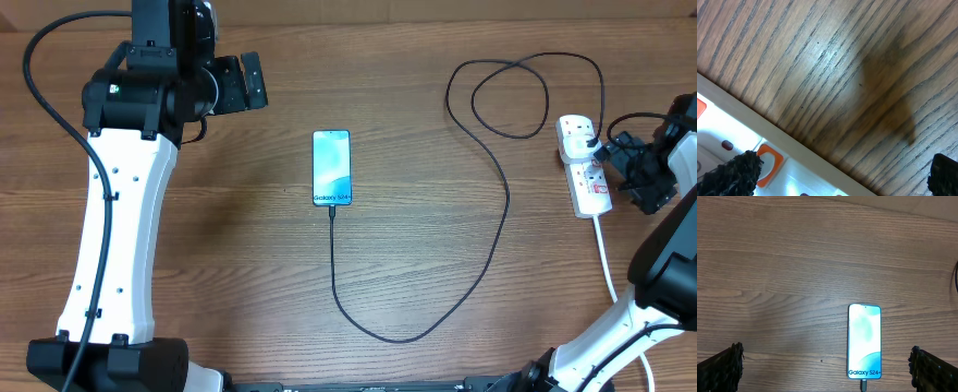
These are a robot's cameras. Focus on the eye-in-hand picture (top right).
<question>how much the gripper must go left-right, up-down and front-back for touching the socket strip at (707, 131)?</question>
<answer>3.1 inches to the left, then 0.5 inches up, then 0.4 inches forward</answer>
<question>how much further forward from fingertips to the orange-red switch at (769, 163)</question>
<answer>0.2 inches</answer>
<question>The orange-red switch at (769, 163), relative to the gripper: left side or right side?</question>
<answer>left</answer>
